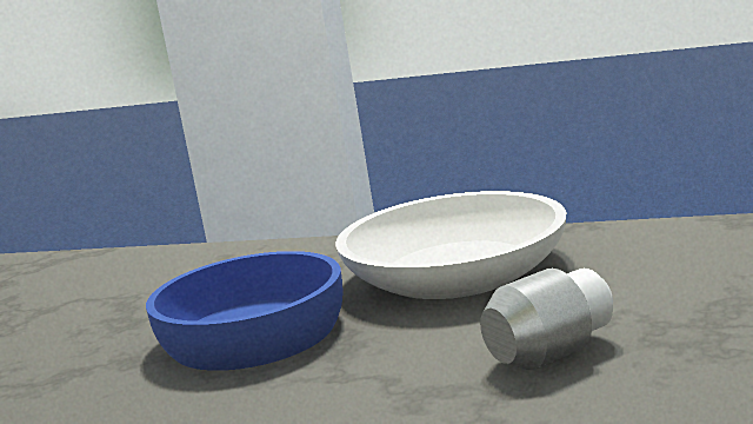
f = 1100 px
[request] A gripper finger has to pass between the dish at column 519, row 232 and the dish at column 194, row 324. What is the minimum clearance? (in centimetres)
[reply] 0.4
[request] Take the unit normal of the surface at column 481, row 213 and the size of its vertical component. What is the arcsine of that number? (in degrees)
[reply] 35
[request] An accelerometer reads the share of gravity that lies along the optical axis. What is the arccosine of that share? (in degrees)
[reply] 74
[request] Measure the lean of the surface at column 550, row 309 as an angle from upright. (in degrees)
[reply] 34
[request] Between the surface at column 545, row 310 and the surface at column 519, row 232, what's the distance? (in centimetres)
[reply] 11.4
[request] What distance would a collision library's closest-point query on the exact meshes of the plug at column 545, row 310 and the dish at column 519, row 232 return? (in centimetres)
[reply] 3.1
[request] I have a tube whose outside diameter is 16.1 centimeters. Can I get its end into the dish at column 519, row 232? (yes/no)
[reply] no
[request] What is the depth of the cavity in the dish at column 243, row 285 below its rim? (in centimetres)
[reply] 1.6
